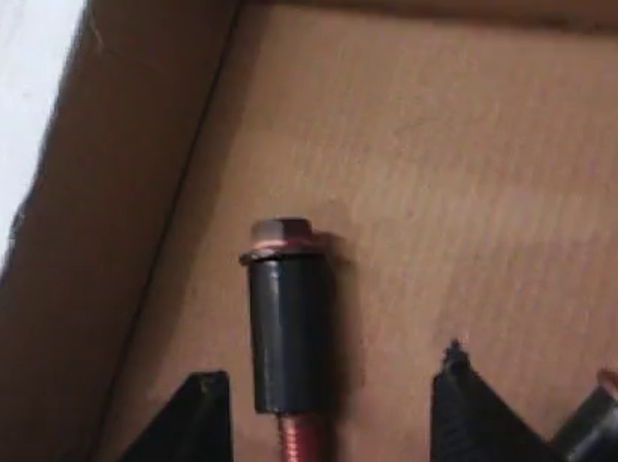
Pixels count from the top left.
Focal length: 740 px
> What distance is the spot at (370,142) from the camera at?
193 mm
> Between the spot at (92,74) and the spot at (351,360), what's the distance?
94 mm
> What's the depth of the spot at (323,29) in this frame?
207 mm
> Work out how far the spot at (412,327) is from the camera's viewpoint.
184 mm
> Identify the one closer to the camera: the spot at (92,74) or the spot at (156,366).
The spot at (92,74)
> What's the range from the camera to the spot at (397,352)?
185 mm
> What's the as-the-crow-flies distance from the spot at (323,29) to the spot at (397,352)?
92 mm
